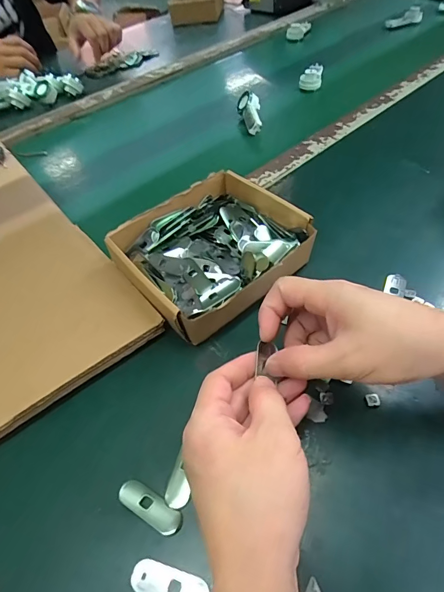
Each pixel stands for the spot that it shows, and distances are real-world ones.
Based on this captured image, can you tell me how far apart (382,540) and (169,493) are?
5.72 inches

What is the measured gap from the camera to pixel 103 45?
79.8 centimetres

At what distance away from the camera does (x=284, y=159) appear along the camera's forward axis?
0.54m

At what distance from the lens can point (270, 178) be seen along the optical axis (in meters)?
0.51

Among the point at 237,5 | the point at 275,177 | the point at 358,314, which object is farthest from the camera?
the point at 237,5

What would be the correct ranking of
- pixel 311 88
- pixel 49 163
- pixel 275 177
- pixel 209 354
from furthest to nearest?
pixel 311 88, pixel 49 163, pixel 275 177, pixel 209 354

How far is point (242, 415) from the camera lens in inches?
9.82

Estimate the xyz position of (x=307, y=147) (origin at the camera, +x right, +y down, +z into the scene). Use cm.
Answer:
(12.4, -21.7, 55.3)

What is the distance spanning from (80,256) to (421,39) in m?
0.94

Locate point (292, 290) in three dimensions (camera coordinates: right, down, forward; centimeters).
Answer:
(4.9, -0.4, 26.5)

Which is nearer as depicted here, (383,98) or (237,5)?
(383,98)

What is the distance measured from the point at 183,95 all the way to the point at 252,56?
0.21m

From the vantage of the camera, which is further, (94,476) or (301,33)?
(301,33)

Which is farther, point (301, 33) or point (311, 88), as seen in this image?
point (301, 33)

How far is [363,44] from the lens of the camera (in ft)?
2.75

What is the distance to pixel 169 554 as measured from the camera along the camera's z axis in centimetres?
24.6

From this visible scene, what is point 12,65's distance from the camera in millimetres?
791

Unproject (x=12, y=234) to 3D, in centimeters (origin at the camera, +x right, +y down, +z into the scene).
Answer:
(-25.7, -7.5, 46.6)

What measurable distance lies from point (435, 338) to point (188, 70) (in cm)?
75.6

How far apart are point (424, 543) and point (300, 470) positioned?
0.411ft

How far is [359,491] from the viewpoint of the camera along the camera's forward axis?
0.27 meters

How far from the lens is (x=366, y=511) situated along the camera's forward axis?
0.840 feet

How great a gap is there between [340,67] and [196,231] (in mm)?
637
